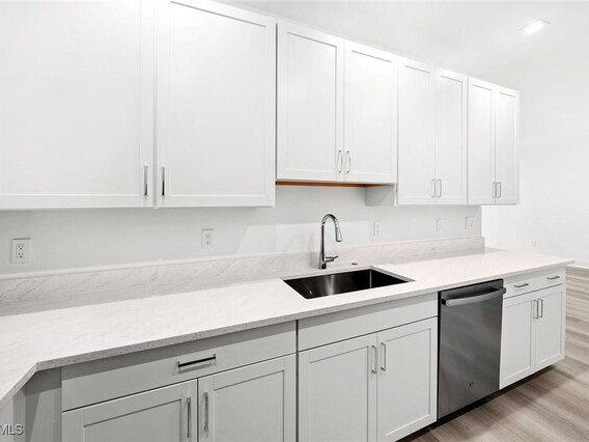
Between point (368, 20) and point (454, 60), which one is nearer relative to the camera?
point (368, 20)

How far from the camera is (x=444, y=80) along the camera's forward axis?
2.20 meters

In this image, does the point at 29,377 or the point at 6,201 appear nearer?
the point at 29,377

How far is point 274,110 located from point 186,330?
1.19 meters

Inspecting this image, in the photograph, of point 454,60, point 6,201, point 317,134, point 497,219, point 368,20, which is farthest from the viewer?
point 497,219

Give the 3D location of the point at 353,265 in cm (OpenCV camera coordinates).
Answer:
(43, 33, 211)

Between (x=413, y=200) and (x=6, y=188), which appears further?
(x=413, y=200)

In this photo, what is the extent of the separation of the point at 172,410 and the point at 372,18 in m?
2.63

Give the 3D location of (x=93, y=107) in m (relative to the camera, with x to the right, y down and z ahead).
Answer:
(-0.86, -0.49, 1.17)

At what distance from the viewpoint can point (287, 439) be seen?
1.23 metres

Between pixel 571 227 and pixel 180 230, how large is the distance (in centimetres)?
729

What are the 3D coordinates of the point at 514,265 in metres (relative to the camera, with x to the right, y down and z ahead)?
(1.62, 0.33, 2.14)

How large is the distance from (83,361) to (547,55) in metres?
4.15

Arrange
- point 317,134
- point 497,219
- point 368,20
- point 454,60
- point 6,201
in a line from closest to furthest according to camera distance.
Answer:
1. point 6,201
2. point 317,134
3. point 368,20
4. point 454,60
5. point 497,219

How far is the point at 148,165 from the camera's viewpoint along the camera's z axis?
4.20 ft

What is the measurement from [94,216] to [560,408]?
315 centimetres

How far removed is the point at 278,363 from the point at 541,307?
2.12 meters

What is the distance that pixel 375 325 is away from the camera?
57.0 inches

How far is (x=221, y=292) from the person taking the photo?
1491 mm

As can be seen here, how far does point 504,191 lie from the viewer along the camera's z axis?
2.62 meters

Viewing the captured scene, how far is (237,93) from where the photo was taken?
1461 mm

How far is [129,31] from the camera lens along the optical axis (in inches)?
48.3

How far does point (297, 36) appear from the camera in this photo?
162 cm
